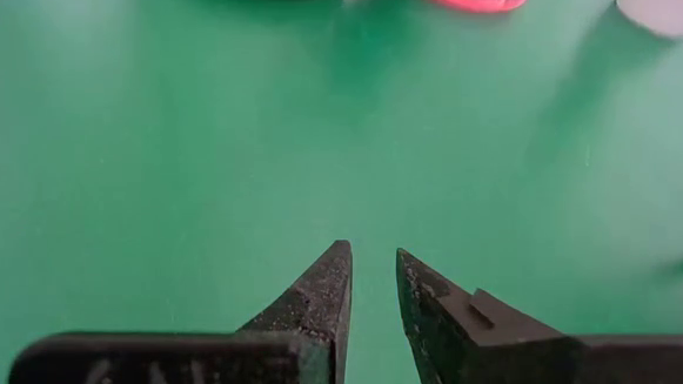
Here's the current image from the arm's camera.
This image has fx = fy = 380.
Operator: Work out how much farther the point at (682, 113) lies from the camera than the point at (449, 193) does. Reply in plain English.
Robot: Approximately 111 millimeters.
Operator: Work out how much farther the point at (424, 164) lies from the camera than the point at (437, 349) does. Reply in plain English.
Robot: Approximately 174 millimeters.
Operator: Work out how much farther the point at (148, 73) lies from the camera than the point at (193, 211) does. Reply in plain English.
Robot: Approximately 45 millimeters.
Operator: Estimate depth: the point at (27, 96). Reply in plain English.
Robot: Somewhere near 209 millimeters.
